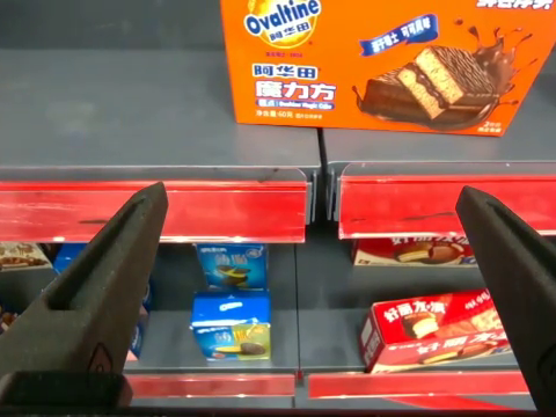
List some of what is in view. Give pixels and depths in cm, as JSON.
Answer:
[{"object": "orange box", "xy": [383, 64], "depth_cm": 20.7}]

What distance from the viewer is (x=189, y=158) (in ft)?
0.770

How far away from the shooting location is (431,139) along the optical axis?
0.237m

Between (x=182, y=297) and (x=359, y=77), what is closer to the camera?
(x=359, y=77)

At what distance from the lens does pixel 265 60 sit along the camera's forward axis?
0.213 metres

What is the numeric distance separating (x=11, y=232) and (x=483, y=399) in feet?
2.010

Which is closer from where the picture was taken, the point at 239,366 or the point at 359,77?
the point at 359,77

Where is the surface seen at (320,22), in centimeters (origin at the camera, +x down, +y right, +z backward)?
(-9.6, 2.2, -19.4)

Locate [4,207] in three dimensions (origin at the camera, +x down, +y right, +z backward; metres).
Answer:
(0.000, -0.167, -0.234)

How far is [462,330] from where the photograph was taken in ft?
1.498

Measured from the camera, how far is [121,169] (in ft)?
0.761

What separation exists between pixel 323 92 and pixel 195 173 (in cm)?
9.1

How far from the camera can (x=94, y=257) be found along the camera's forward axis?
0.089m

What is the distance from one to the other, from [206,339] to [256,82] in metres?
0.377

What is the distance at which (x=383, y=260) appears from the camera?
596 mm

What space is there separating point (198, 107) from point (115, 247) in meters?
0.190

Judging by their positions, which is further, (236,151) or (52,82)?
(52,82)

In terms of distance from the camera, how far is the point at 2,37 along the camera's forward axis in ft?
1.082
